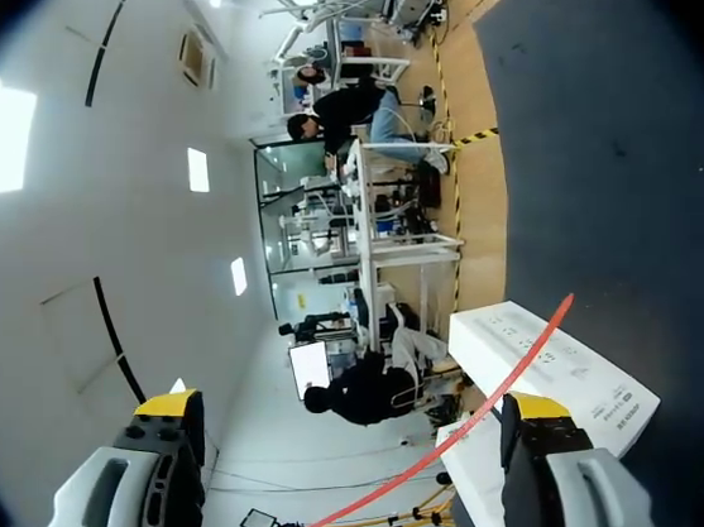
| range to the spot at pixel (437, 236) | 218 centimeters |
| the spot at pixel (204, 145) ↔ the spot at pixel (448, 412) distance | 457 centimeters |
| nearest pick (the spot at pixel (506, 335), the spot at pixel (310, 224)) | The spot at pixel (506, 335) |
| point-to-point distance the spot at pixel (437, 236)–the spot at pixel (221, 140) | 393 centimeters |
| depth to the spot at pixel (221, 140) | 388 centimeters |
